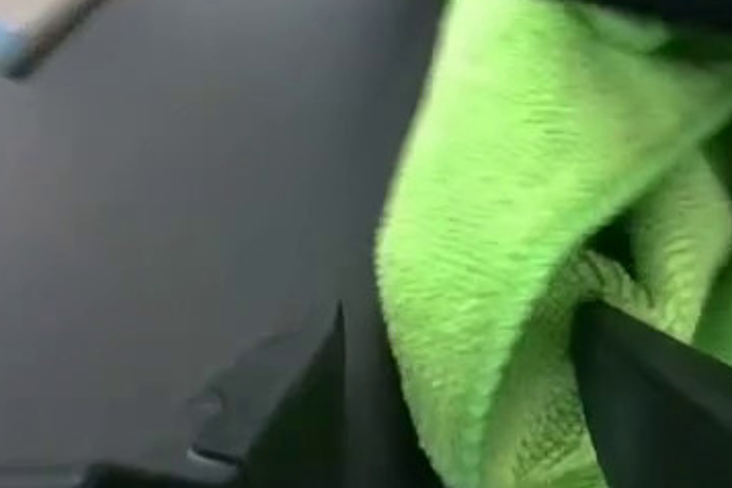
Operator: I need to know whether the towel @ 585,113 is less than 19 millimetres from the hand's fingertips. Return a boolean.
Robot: False
